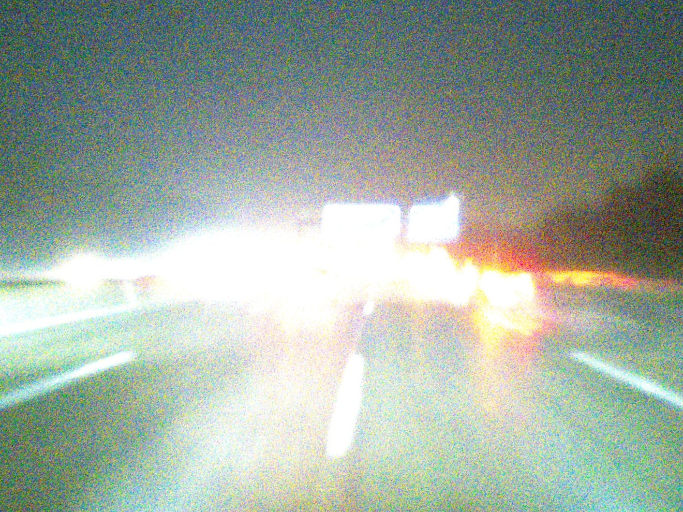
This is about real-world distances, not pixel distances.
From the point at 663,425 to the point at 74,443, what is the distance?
5380 millimetres

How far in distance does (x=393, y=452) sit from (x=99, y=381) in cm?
493

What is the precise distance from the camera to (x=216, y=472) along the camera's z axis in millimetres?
5774

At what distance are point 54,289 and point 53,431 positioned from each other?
16334mm

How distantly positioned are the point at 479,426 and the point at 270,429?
6.29 feet

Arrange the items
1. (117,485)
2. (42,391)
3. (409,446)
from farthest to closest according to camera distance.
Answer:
1. (42,391)
2. (409,446)
3. (117,485)

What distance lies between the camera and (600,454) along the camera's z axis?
6316 mm

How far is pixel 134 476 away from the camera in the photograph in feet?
18.4

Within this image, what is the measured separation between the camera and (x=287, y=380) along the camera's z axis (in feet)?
33.3

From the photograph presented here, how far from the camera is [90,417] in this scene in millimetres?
7660

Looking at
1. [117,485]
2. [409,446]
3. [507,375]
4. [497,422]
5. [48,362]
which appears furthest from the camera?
[48,362]

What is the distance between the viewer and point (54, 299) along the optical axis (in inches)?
883

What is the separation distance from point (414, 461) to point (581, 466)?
1264 millimetres

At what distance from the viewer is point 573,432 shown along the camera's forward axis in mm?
7025

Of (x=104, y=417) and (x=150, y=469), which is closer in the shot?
(x=150, y=469)

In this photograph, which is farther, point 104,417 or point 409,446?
point 104,417

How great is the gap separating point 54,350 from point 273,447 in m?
7.99

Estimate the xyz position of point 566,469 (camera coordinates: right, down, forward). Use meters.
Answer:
(1.69, 1.53, 5.78)

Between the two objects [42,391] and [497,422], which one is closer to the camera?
[497,422]

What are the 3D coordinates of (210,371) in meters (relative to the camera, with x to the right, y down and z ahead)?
(-1.81, 1.53, 10.93)

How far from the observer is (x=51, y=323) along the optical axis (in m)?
19.4

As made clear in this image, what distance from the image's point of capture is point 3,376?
10188 mm

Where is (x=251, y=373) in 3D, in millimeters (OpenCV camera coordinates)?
(-1208, 1512, 10540)
